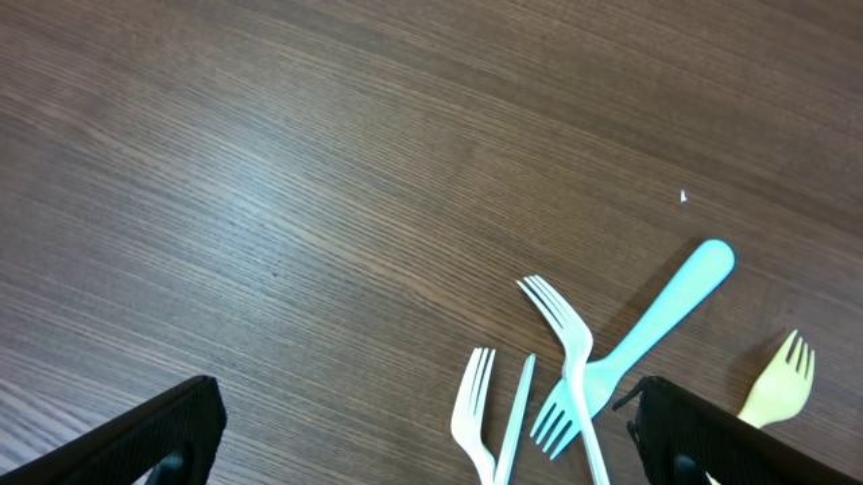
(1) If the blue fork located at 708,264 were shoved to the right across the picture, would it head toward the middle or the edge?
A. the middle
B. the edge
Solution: B. the edge
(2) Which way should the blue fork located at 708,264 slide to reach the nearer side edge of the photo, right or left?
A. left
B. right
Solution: B. right
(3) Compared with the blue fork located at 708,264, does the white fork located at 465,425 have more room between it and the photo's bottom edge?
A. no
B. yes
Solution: A. no
